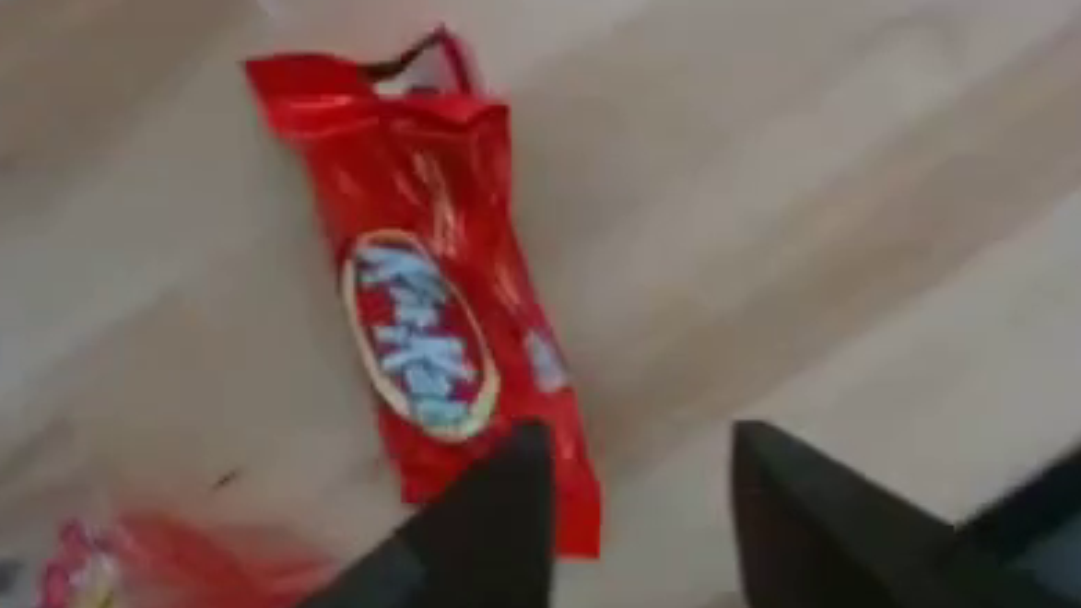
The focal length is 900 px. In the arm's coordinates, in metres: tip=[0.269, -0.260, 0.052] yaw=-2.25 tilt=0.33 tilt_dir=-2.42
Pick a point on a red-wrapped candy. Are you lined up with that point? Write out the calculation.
Red-wrapped candy: pixel (418, 308)
Where the gripper would land: (548, 327)
Error right in the image ≈ -0.019 m
Error up in the image ≈ 0.005 m
Image right, in the arm's axes = (cos(yaw), sin(yaw)) = (cos(-2.25), sin(-2.25)) = (-0.628, -0.778)
Image up, in the arm's axes = (-sin(yaw), cos(yaw)) = (0.778, -0.628)
Move = error right · image right + error up · image up = -0.019 · (-0.628, -0.778) + 0.005 · (0.778, -0.628) = (0.016, 0.012) m
New position = tip + move = (0.269, -0.260) + (0.016, 0.012) = (0.285, -0.248) m
Distance to move = √(0.016² + 0.012²) = 0.02000 m
Lined up (within 0.02 m)? 0.02000 ≥ 0.02, so no
